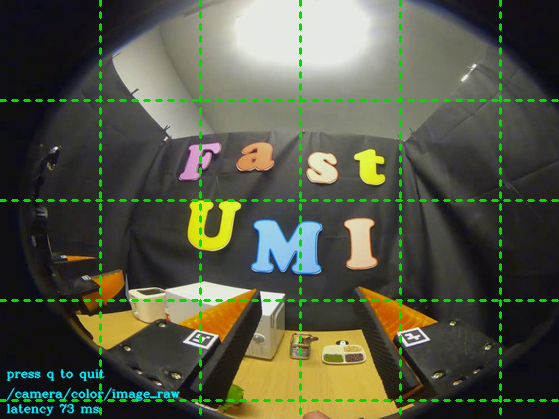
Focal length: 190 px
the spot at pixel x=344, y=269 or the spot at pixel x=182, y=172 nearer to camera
spot at pixel x=344, y=269
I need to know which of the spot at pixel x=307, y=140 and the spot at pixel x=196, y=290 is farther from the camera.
spot at pixel x=307, y=140
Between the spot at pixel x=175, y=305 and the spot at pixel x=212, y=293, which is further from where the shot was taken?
spot at pixel x=212, y=293
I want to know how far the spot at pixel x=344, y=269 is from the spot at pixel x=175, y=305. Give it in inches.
30
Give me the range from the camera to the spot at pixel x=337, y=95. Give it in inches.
71
